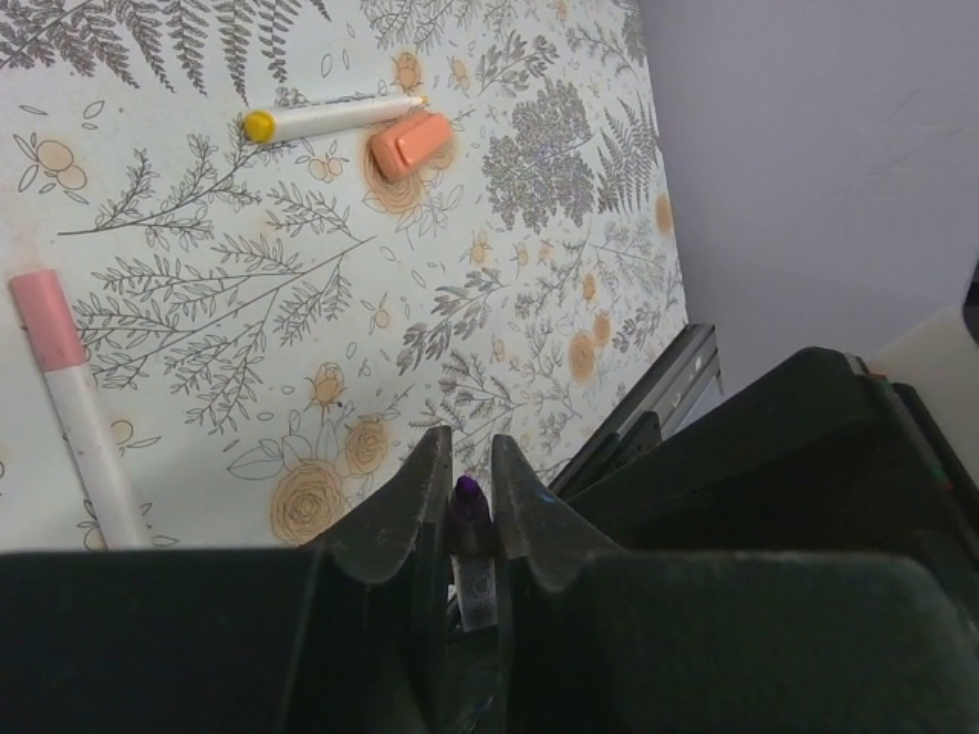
| the orange pen cap at (410, 146) width (centimetres) | 2 |
| closer to camera (the orange pen cap at (410, 146) vs the purple pen at (467, 502)) | purple pen |
| estimated depth of the white-pink pen at (74, 401) (centimetres) | 19 |
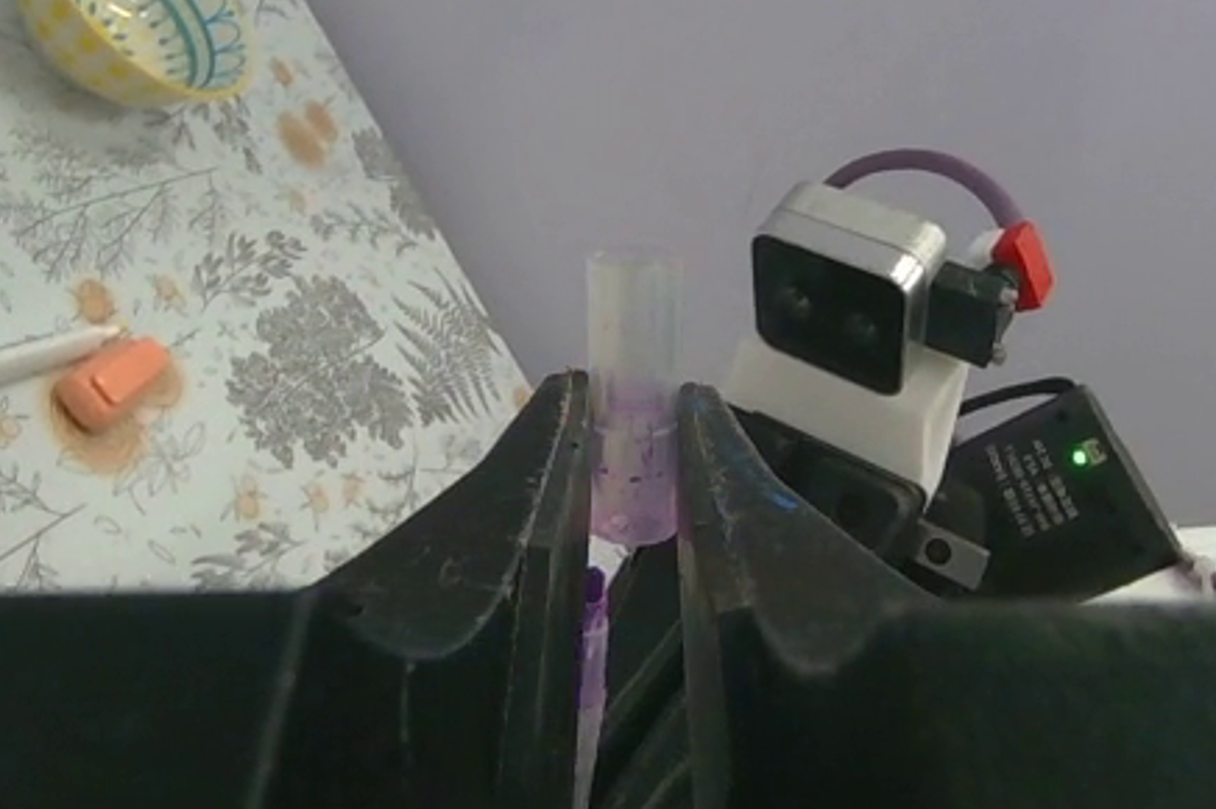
| estimated depth of the orange cap at (110, 389) (centimetres) | 41 |
